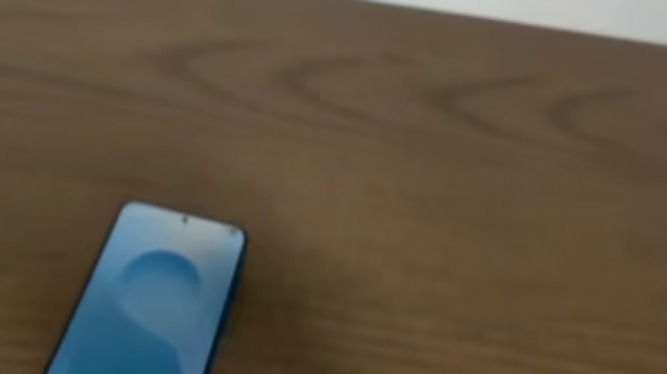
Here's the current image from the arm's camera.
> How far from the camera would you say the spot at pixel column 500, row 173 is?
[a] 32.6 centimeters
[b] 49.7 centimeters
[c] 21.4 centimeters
b
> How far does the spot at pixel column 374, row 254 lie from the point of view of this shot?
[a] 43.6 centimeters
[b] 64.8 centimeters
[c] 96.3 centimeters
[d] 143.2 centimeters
a
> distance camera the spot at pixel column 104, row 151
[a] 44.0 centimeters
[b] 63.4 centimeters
a
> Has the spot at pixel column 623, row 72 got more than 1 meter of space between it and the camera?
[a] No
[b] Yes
a
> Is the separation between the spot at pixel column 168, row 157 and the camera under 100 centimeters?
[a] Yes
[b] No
a
